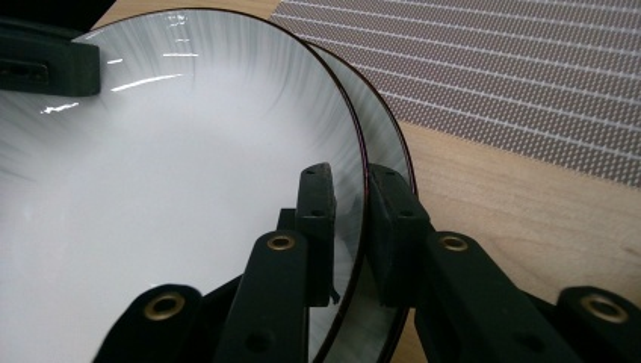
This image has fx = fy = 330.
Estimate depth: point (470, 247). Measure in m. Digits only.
0.069
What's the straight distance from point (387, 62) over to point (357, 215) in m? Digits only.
0.106
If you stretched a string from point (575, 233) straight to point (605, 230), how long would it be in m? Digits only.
0.009
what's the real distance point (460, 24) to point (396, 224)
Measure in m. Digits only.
0.146
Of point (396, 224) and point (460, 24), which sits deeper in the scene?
point (460, 24)
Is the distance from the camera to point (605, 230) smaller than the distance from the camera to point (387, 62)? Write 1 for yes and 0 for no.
1
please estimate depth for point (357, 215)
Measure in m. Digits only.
0.099
